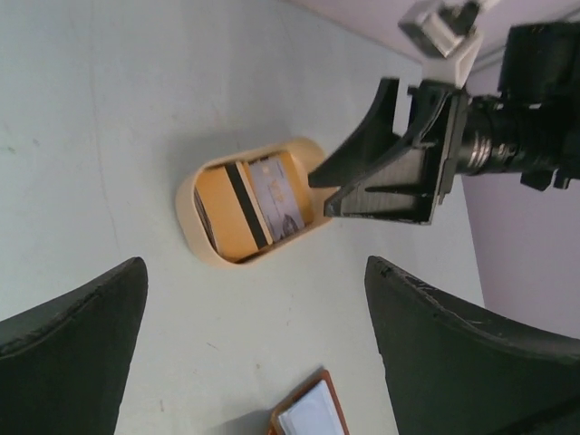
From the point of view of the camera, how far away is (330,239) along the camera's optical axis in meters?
0.497

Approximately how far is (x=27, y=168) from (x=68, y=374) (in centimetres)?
26.4

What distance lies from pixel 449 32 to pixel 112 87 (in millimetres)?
281

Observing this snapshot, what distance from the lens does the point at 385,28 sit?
632 millimetres

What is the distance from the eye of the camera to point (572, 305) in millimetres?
698

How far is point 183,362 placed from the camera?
1.117 feet

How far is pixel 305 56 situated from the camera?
53.3 centimetres

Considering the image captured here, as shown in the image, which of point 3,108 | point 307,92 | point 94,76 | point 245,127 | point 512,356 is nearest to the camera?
point 512,356

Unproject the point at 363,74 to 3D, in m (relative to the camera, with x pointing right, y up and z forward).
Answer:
(0.114, 0.223, 0.617)

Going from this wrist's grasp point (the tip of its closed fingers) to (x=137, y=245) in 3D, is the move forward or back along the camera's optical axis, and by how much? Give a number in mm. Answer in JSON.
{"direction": "forward", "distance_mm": 182}

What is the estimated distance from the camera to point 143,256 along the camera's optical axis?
33.2 centimetres

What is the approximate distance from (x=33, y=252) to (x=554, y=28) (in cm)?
42.2

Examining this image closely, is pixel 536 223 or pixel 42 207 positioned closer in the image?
pixel 42 207

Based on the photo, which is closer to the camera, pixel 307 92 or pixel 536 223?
pixel 307 92

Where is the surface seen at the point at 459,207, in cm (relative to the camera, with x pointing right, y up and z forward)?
(31.3, 1.9, 74.8)

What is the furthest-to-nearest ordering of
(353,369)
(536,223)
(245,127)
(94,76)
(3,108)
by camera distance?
(536,223) > (353,369) > (245,127) > (94,76) > (3,108)

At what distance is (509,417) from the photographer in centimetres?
6.6

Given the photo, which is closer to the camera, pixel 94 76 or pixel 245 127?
pixel 94 76

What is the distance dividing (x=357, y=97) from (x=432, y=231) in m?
0.255

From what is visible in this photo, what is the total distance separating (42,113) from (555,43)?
0.398 meters

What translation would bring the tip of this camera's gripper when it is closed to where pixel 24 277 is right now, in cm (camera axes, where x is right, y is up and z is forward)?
(-18.3, -2.6, 12.2)

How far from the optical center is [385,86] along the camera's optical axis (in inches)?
14.04

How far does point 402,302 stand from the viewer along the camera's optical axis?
0.112 meters

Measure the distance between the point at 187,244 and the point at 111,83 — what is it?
0.162 metres

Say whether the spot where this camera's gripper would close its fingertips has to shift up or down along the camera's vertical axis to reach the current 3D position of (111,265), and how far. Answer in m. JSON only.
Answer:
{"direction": "down", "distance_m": 0.022}

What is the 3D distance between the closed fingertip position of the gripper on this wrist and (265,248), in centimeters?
23.7

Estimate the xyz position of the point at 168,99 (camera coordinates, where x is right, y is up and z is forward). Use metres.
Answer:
(-0.122, 0.118, 0.379)
